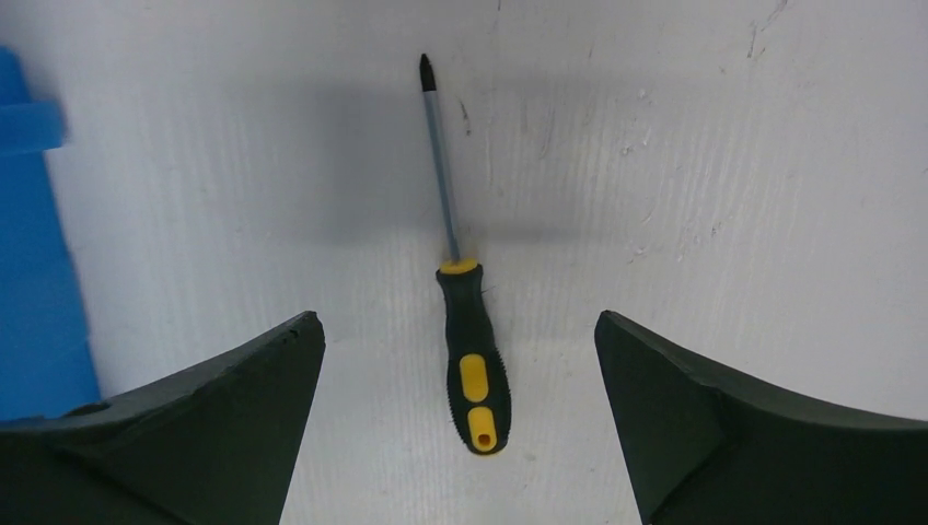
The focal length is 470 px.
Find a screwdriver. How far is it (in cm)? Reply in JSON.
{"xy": [478, 385], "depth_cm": 18.1}
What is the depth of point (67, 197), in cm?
17.7
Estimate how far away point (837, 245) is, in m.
0.190
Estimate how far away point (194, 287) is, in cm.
19.2
